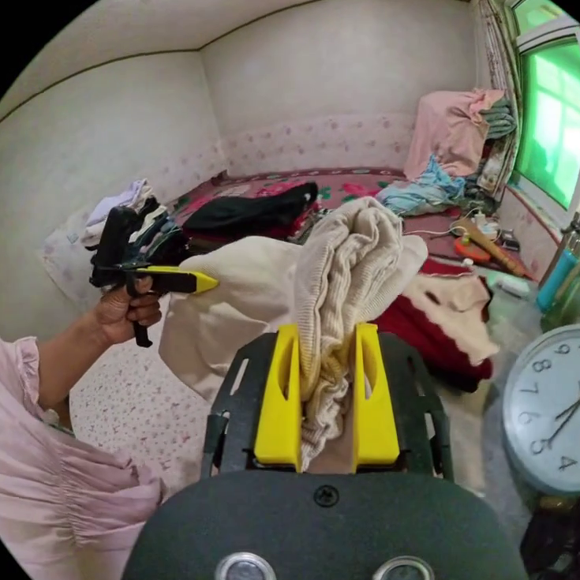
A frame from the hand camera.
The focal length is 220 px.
the spot at [519, 316] vs the spot at [207, 165], which is further away the spot at [207, 165]
What's the camera depth reading for the spot at [429, 279] (metres)? Roughly is fine. 0.37 m
Between the spot at [486, 317] and the spot at [266, 416], which is further from where the shot was taken? the spot at [486, 317]
the camera and the spot at [252, 456] less than 0.032 m apart? Write 1 for yes and 0 for no. 0
How far is the spot at [207, 165] to the spot at [429, 279] (metres)? Roughly is fine. 2.94 m
distance from camera to the spot at [491, 463] (metres)? Roughly is fine. 0.18 m
Find the real distance, not the image one, between the spot at [519, 316] and the spot at [266, 416]. Give it in metres. Roughly is fine. 0.63 m
